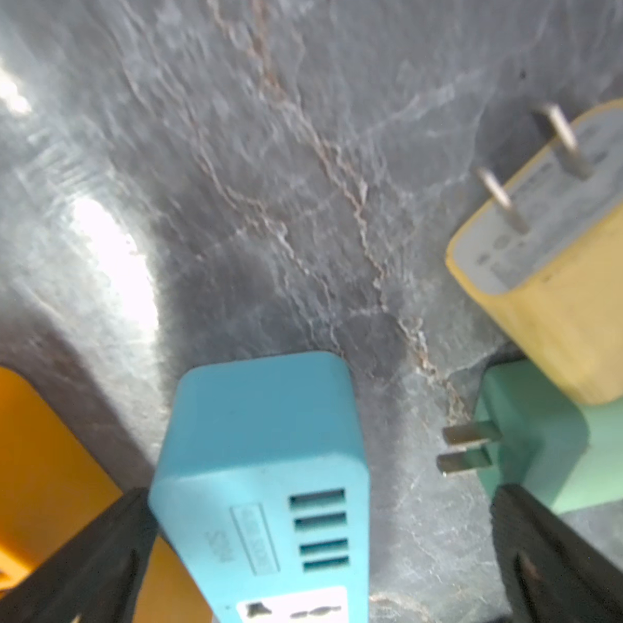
Current distance from fingertips to the green plug located at (586, 447)?
[A] 120 millimetres
[B] 42 millimetres
[C] 71 millimetres
[C] 71 millimetres
Current distance from fingertips to the yellow plug located at (613, 259)?
[A] 85 millimetres
[B] 46 millimetres
[A] 85 millimetres
Current distance from fingertips to the blue socket strip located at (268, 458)?
[A] 69 millimetres
[B] 15 millimetres
[C] 149 millimetres
[D] 32 millimetres
[D] 32 millimetres
